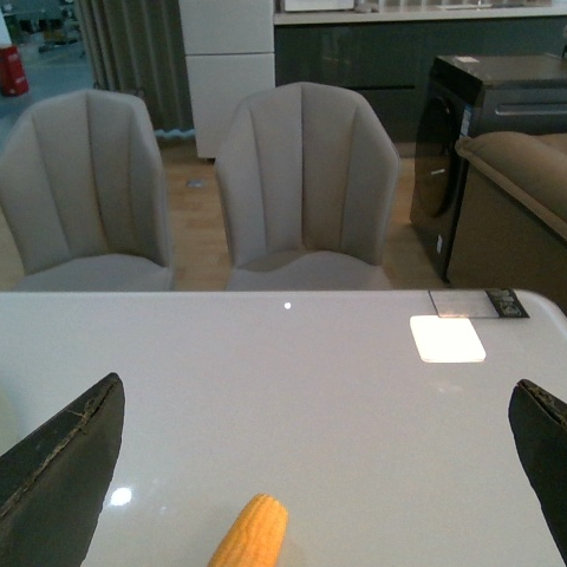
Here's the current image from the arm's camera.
Is the corn leftward or rightward of the gripper? -> From what I can see, left.
What forward distance along the gripper's axis separates the fingertips from the corn? -> 143 mm along the approach axis.
Tell me whether the hand should shift up or down, as the wrist camera sees it, to point at the corn. -> Down, as the camera sees it.
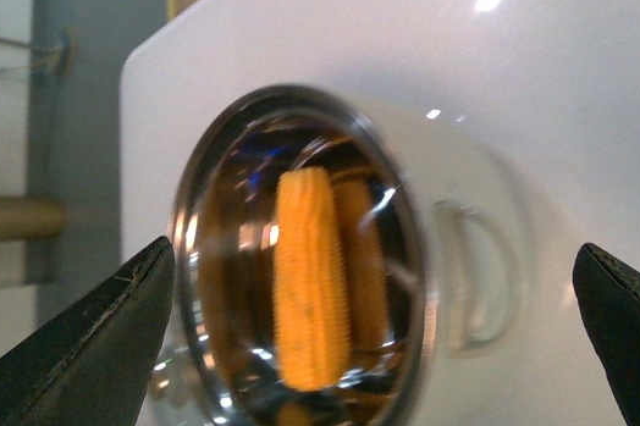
Is the corn at (x=310, y=291) leftward or rightward of the gripper? -> From what I can see, left.
What forward distance along the gripper's axis separates the fingertips from the corn at (x=310, y=291)? -> 153 mm along the approach axis.
Tell me whether the hand should shift up or down, as the wrist camera sees it, to point at the corn at (x=310, y=291). -> Down, as the camera sees it.
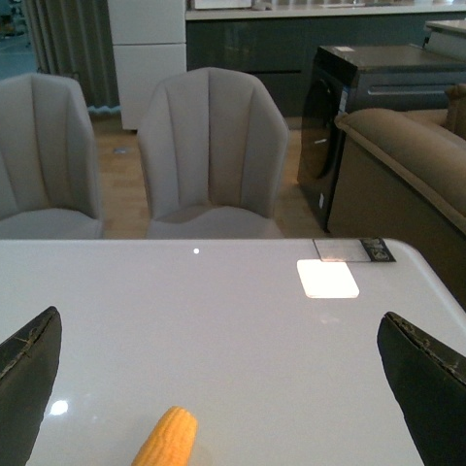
Is the corn leftward or rightward of the gripper? -> From what I can see, left.
What forward distance along the gripper's axis separates the fingertips from the corn? -> 141 mm along the approach axis.
Tell me whether the hand should shift up or down, as the wrist camera sees it, to point at the corn. -> Down, as the camera sees it.
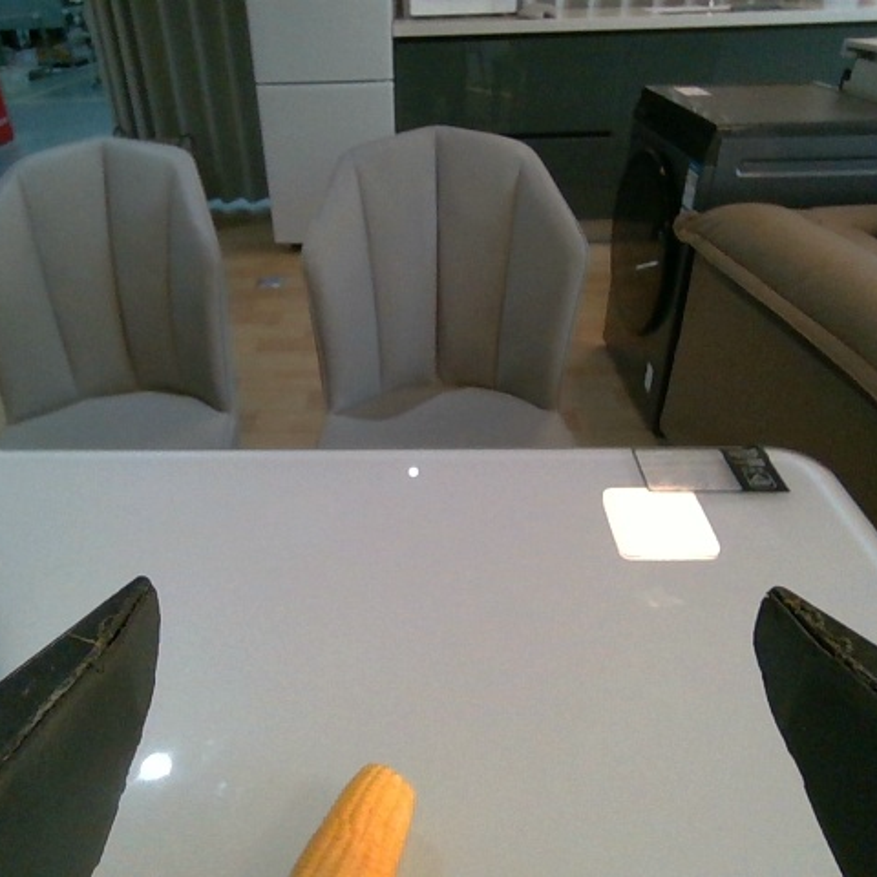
Is the corn leftward or rightward of the gripper? -> From what I can see, left.
What forward distance along the gripper's axis separates the fingertips from the corn? -> 141 mm along the approach axis.
Tell me whether the hand should shift up or down, as the wrist camera sees it, to point at the corn. -> Down, as the camera sees it.
